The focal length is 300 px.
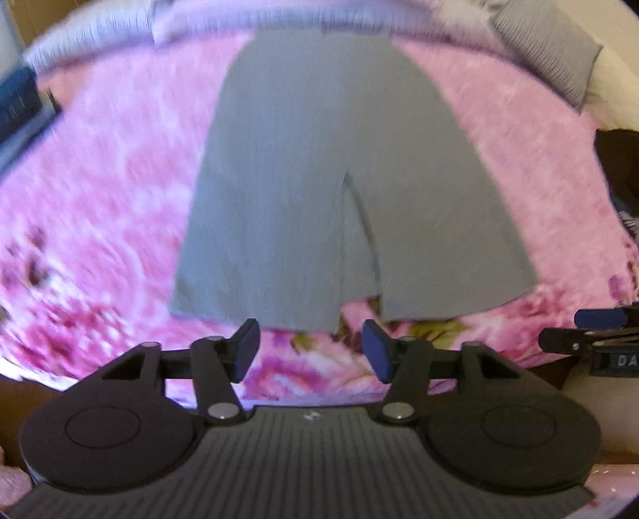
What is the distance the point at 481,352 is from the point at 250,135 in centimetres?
42.5

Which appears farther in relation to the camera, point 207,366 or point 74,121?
point 74,121

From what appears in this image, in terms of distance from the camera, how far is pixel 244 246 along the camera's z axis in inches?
13.22

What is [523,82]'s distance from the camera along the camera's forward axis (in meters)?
0.603

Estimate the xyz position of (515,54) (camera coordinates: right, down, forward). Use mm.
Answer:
(653, -661, 628)

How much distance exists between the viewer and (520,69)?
2.101ft

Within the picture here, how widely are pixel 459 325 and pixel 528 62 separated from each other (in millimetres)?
941

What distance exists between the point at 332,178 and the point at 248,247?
0.148 metres

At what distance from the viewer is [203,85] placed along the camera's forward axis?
477 millimetres

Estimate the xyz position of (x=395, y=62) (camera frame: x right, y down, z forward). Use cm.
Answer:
(18.6, -44.2, 54.9)

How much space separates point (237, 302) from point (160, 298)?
0.296 ft

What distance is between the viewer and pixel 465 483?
37mm

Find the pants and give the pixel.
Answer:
(336,192)

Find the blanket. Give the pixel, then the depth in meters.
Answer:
[120, 224], 0.337 meters

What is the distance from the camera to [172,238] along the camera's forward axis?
0.333 metres

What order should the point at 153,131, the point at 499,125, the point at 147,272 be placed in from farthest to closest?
the point at 499,125 → the point at 153,131 → the point at 147,272

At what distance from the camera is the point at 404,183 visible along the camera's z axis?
0.400 meters

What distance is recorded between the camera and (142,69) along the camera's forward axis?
510 millimetres

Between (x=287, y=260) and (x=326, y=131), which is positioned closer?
(x=287, y=260)
